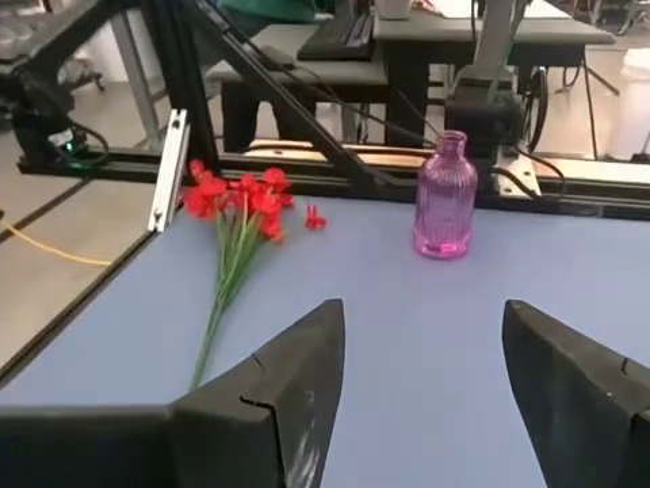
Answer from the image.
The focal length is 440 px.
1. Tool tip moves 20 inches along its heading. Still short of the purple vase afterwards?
No.
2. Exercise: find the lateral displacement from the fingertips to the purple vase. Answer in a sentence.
To be in line with the purple vase, the fingertips should slide 1.9 inches to the right.
